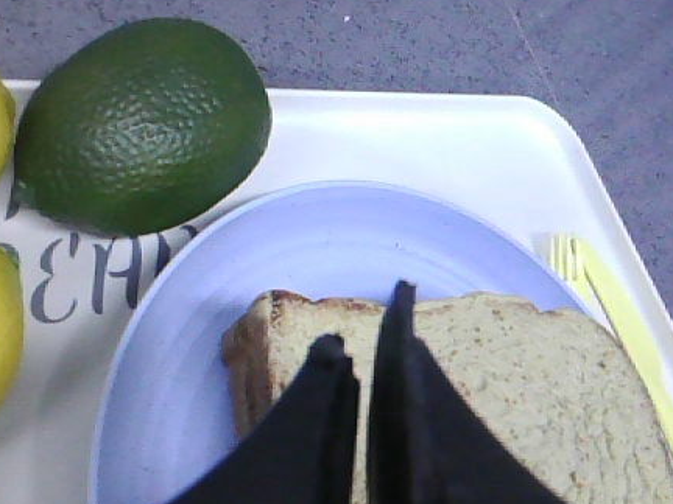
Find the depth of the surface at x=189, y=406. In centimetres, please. Roughly 26.0 centimetres.
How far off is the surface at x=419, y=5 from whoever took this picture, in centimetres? Roughly 43.0 centimetres.
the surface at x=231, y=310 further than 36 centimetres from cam Nope.
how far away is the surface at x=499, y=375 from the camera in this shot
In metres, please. Roughly 0.246 metres.
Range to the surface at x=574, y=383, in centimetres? Roughly 25.7 centimetres.
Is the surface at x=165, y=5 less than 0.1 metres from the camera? Nope.
